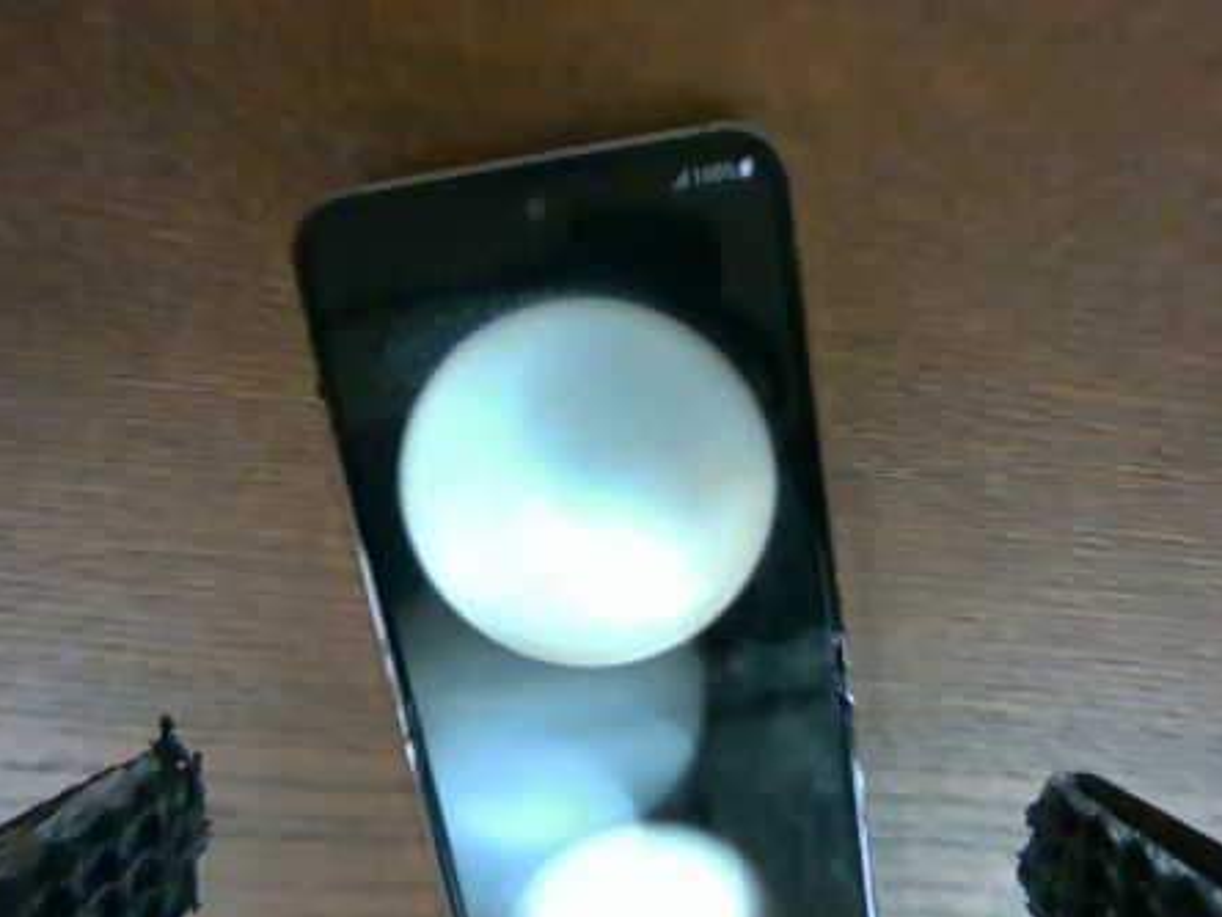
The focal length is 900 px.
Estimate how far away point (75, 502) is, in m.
0.147
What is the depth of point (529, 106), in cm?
13.7
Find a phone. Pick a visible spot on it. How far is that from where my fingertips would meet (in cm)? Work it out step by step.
Where the fingertips would meet: pixel (626, 814), depth ≈ 9.5 cm
Phone: pixel (557, 312), depth ≈ 13.6 cm
Ahead = object depth - fingertip depth = 13.6 - 9.5 = 4.1 cm
Right of the fingertips ≈ -1.1 cm
Down from the fingertips ≈ -6.2 cm
Straight-line distance = √(ahead² + right² + down²) = √(4.1² + (-1.1)² + (-6.2)²) = 7.5 cm
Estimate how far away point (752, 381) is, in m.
0.139
